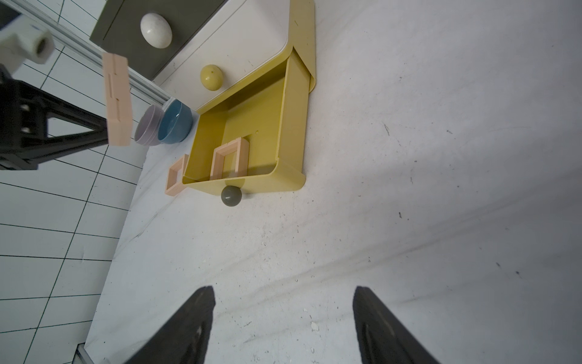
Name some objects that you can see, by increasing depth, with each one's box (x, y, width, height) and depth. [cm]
- blue bowl: [158, 100, 35, 44], 48.2 cm
- light purple bowl: [134, 105, 30, 41], 54.2 cm

